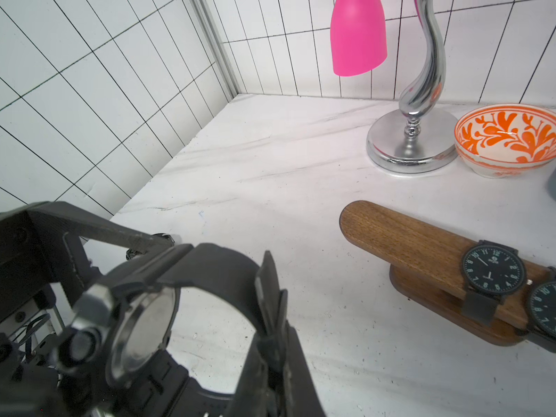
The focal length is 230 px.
With respect to the desk lamp at column 413, row 144, the fingertips show up on the left side of the frame.
In the image, the orange bowl at column 512, row 137 is, relative to the desk lamp at column 413, row 144, on the right.
Best lateral move for the gripper to line up with the wooden stand at column 402, row 234: right.
the desk lamp at column 413, row 144 is the destination; in depth from the camera, the wooden stand at column 402, row 234 goes farther
The way the wooden stand at column 402, row 234 must go, vertically in the frame, to land at the desk lamp at column 413, row 144 is up.
In image terms, the vertical direction the orange bowl at column 512, row 137 must move to reach the wooden stand at column 402, row 234 is down.
